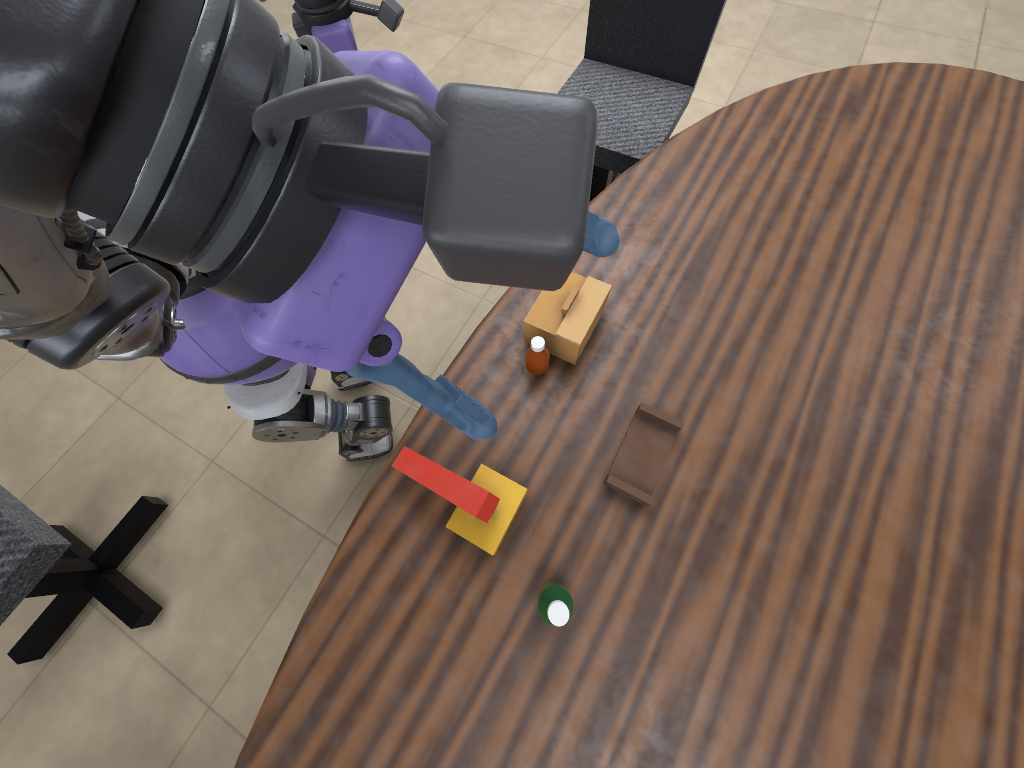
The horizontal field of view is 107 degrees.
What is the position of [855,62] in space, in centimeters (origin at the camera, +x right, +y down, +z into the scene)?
(210.1, -196.7, 233.3)

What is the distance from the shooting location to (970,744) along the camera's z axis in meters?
0.587

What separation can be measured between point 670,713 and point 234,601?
1495 mm

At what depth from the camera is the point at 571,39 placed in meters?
2.560

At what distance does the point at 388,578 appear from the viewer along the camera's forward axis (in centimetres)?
71.3

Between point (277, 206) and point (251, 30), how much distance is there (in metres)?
0.032

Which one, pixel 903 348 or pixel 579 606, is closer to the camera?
pixel 579 606

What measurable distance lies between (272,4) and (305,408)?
366.8 cm

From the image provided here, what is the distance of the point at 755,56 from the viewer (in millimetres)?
2400

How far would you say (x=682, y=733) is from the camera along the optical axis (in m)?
0.608

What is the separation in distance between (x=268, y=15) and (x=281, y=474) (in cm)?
176.7

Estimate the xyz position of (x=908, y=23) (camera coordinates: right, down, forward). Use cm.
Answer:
(254.9, -231.7, 245.2)

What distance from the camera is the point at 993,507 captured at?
70.9 centimetres

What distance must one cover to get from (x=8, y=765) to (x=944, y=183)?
328.3 cm

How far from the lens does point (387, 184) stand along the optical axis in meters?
0.072

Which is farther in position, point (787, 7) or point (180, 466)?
point (787, 7)

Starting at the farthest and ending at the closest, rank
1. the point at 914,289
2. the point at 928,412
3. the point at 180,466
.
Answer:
the point at 180,466
the point at 914,289
the point at 928,412

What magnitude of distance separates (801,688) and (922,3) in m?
4.213

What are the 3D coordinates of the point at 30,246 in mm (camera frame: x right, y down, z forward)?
(-184, -53, 146)

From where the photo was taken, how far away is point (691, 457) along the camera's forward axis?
769mm

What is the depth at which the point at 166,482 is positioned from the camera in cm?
155.6

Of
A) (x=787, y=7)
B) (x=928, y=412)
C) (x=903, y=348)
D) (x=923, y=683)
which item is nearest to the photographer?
(x=923, y=683)

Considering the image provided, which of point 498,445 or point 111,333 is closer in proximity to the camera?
point 111,333
